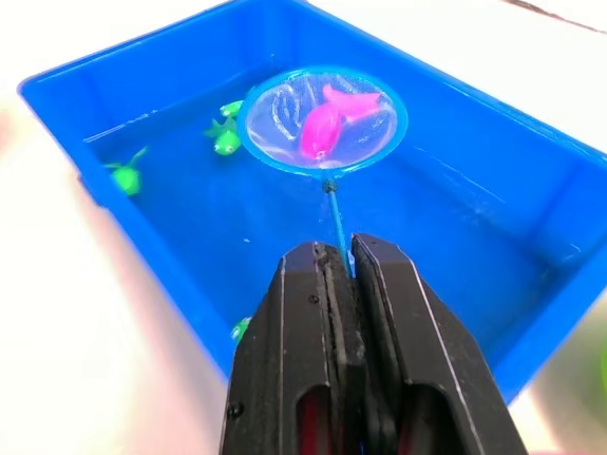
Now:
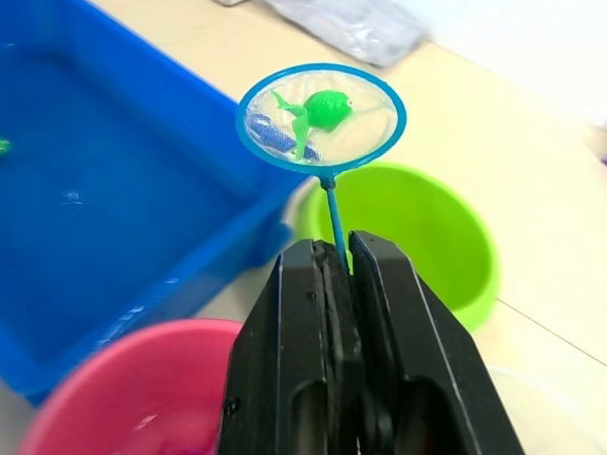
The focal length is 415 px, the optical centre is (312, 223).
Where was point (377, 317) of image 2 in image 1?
on the gripper
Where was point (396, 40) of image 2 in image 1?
out of view
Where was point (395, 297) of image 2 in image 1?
on the gripper
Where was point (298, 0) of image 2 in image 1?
out of view
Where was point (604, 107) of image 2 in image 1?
out of view
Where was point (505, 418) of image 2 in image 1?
on the gripper
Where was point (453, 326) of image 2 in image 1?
on the gripper
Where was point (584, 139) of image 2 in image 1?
out of view
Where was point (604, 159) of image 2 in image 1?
out of view
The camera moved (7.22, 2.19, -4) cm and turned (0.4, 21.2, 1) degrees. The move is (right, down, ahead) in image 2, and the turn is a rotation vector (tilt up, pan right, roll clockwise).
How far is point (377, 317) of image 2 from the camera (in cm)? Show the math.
Match in image 1: it moves with the camera, so can't triangulate
Estimated depth ≈ 6.4 cm
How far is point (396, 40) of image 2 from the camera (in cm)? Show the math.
Match in image 1: out of view, so can't triangulate
Estimated depth ≈ 58.0 cm
